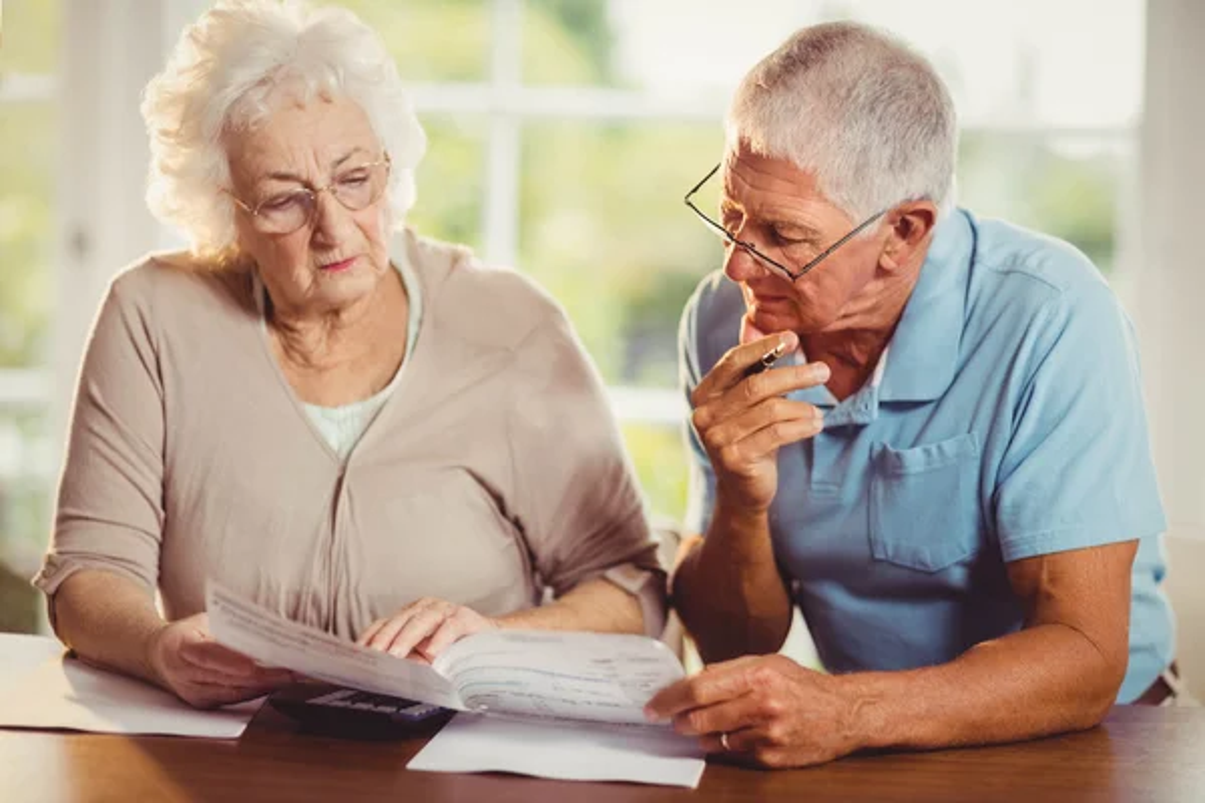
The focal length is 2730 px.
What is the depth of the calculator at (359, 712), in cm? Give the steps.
Endpoints: (268, 701), (445, 722)
Real size ≈ 12.4 cm
Size in pixels = √((445 - 268)² + (722 - 701)²) = 178 px
Depth = focal length · real size / size in pixels = 2730 · 12.4 / 178 = 190.2 cm
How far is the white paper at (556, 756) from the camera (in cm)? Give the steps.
Endpoints: (425, 744), (706, 763)
Real size ≈ 19.2 cm
Size in pixels = √((706 - 425)² + (763 - 744)²) = 282 px
Depth = focal length · real size / size in pixels = 2730 · 19.2 / 282 = 185.9 cm
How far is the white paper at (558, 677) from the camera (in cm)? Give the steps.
Endpoints: (432, 666), (681, 678)
Real size ≈ 17.5 cm
Size in pixels = √((681 - 432)² + (678 - 666)²) = 249 px
Depth = focal length · real size / size in pixels = 2730 · 17.5 / 249 = 191.9 cm
